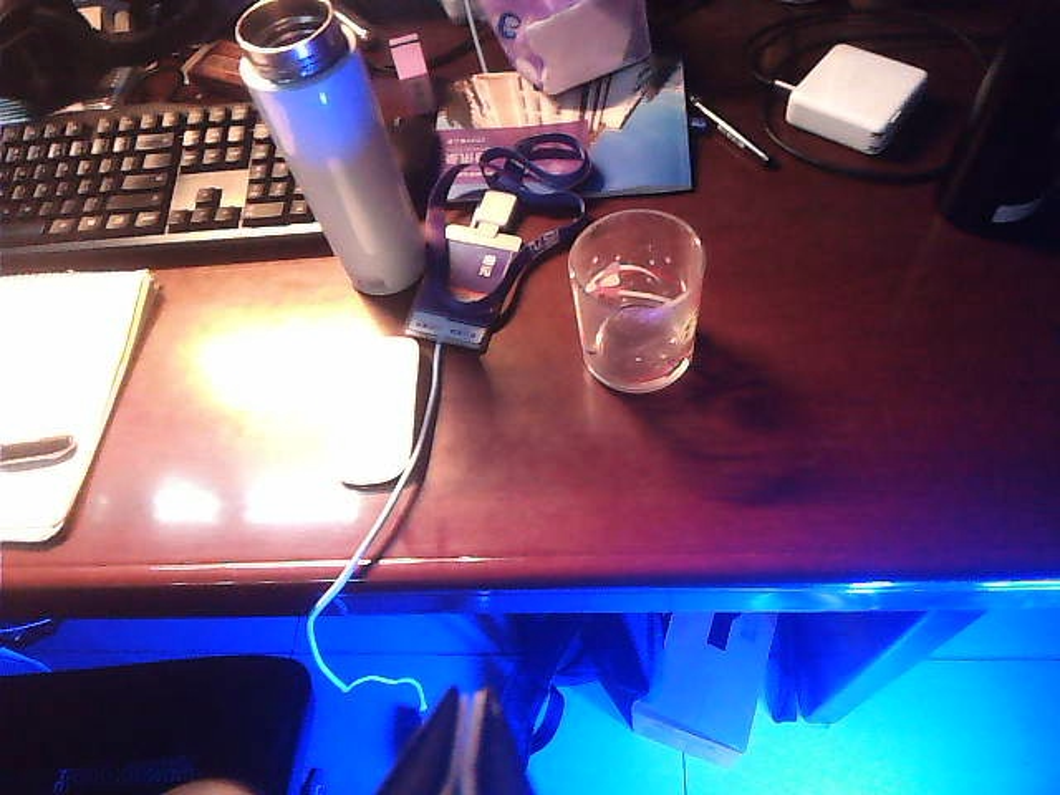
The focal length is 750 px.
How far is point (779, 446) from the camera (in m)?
0.46
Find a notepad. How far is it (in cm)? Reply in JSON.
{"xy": [72, 327], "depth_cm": 56.6}
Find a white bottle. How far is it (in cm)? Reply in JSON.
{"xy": [303, 73], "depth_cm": 41.6}
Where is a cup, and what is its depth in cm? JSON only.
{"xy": [635, 264], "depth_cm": 47.5}
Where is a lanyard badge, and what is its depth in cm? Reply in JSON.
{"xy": [481, 264], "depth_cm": 56.0}
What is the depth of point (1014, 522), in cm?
42.5
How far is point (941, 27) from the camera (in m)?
0.64
